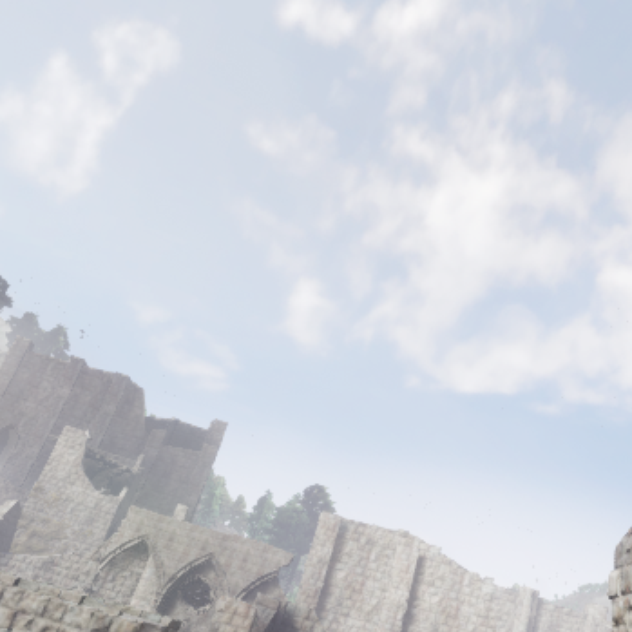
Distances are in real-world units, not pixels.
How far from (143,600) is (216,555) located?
15.2 feet

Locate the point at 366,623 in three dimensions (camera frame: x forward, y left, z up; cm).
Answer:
(3085, -291, -1788)

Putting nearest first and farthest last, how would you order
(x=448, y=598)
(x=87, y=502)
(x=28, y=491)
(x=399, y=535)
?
(x=448, y=598) < (x=399, y=535) < (x=87, y=502) < (x=28, y=491)

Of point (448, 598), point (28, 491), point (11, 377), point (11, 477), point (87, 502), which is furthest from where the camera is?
point (11, 377)

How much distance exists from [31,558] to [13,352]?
1132 inches

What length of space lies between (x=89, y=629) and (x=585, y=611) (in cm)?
3722

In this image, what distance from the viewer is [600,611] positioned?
37.0 m

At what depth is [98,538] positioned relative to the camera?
4294 centimetres

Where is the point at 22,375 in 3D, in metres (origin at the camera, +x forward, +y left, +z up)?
(56.76, 26.69, -6.32)

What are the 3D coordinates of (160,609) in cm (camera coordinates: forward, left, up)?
(3214, 883, -1704)

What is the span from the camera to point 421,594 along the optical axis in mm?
31297

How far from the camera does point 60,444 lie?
45.5m

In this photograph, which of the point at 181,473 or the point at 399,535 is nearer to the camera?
the point at 399,535

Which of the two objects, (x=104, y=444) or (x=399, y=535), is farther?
(x=104, y=444)

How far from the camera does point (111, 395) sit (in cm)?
5710

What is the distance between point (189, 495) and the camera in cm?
5422

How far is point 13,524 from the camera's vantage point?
37781 millimetres

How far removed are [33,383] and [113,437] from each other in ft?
28.5

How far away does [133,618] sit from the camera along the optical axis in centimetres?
1471

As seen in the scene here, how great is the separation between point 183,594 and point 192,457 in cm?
2384

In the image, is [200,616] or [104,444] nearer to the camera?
[200,616]

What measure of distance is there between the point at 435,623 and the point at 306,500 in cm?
4647

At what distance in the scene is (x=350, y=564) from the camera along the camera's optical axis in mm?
32773
